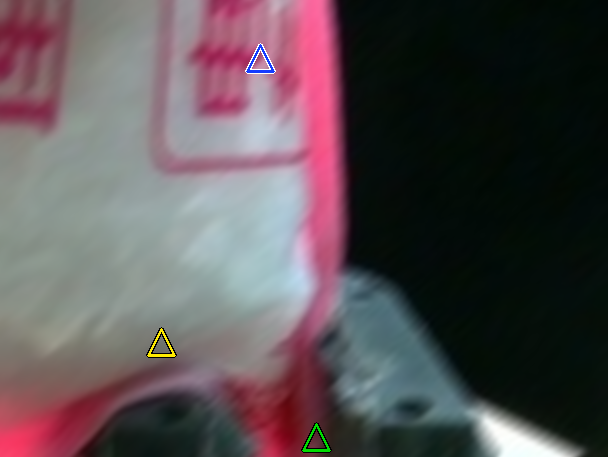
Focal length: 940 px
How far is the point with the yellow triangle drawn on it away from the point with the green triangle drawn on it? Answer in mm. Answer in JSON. {"estimate_mm": 18}
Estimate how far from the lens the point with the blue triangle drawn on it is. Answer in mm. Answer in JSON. {"estimate_mm": 82}
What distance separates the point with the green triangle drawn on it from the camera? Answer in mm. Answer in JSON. {"estimate_mm": 90}
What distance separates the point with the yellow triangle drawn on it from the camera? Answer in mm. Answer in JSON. {"estimate_mm": 84}
